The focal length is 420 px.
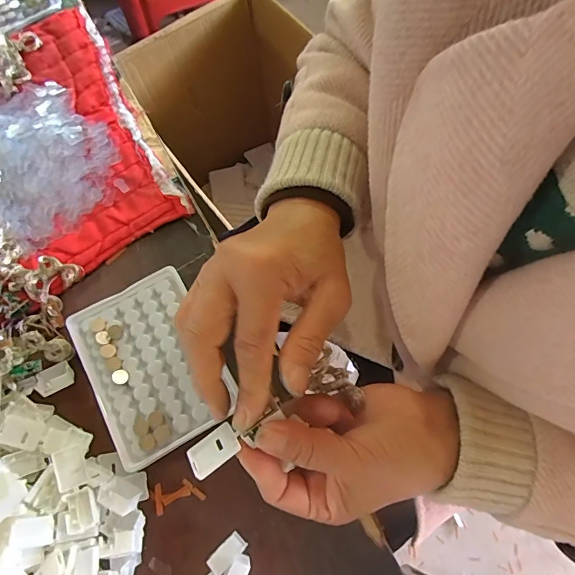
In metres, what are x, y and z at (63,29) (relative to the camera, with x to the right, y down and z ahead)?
(-0.250, -0.288, 0.465)

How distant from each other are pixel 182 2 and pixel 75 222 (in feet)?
4.249

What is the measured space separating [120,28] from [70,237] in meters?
1.481

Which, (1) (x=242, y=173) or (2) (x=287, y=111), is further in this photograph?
(1) (x=242, y=173)

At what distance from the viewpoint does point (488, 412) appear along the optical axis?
252 millimetres

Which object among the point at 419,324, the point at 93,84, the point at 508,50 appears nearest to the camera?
the point at 508,50

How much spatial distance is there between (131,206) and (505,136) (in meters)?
0.322

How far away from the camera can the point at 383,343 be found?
389mm

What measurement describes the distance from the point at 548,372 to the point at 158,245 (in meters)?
0.315

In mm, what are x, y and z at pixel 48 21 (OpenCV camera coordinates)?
(-271, -300, 471)

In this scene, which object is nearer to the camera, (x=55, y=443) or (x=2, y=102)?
(x=55, y=443)

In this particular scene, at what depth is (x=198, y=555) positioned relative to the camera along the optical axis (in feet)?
0.977

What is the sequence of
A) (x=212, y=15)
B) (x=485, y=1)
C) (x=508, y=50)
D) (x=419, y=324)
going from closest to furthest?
(x=508, y=50) < (x=485, y=1) < (x=419, y=324) < (x=212, y=15)

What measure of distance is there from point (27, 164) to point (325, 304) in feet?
1.121

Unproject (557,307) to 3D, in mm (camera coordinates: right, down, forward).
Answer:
(126, 9, 195)

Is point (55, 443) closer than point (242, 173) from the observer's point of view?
Yes

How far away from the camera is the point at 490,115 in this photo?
171mm

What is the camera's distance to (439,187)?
0.196 m

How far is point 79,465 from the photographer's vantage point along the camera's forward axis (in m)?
0.294

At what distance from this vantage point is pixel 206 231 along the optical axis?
0.387 meters

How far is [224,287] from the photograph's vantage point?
0.220m

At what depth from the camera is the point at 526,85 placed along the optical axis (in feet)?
0.522

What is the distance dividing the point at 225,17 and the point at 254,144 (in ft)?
1.110
